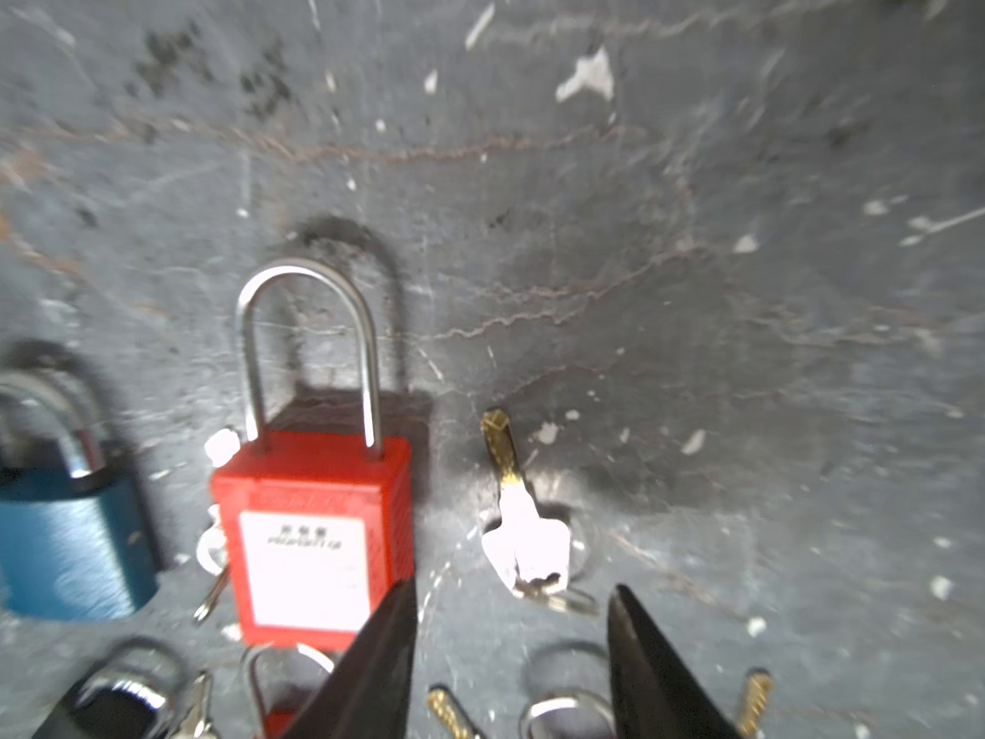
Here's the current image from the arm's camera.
To tow the blue padlock located at [56, 522] farther from the red padlock located at [312, 495], which way should the robot drag it, left or right? left
Cutting a strip off one side of this photo to lose the blue padlock located at [56, 522] but keep the red padlock located at [312, 495], which side should I cut, right or left? left
